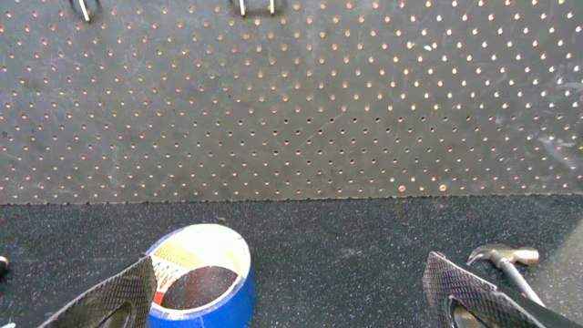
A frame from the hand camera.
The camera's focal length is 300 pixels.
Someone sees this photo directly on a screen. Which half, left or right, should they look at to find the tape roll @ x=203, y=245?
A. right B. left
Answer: B
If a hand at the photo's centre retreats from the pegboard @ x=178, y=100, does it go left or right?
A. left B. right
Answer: B
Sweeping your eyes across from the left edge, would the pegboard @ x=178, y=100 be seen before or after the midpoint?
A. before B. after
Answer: A
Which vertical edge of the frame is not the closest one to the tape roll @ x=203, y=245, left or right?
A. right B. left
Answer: A
